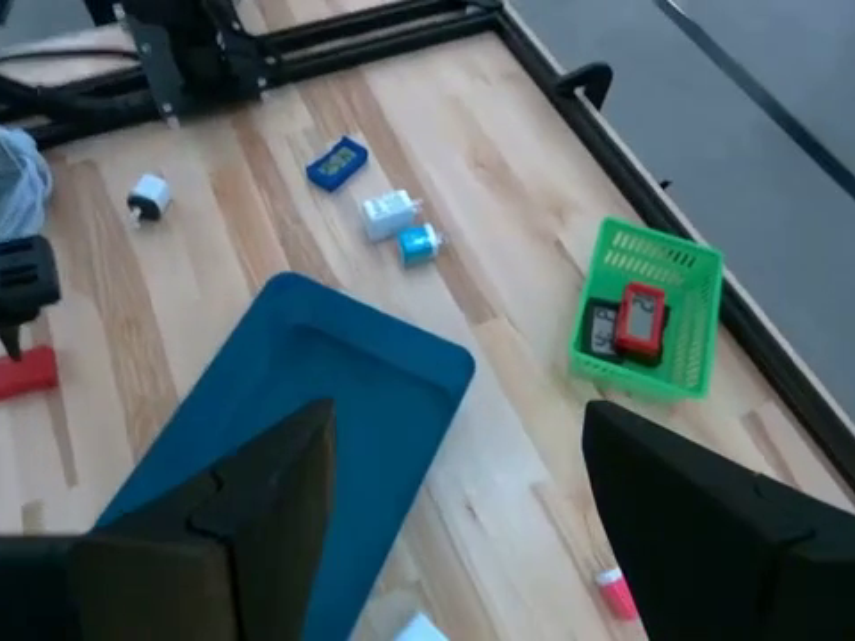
From this vantage point, how far off is the basket (mm)? Answer in JSON.
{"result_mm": 550}
Please work out how wide the red rectangle located at column 640, row 346 is. Report lengths in mm. Answer in JSON.
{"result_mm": 40}
i need the depth for the red rectangle located at column 640, row 346
Report lengths in mm. Answer in JSON.
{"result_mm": 503}
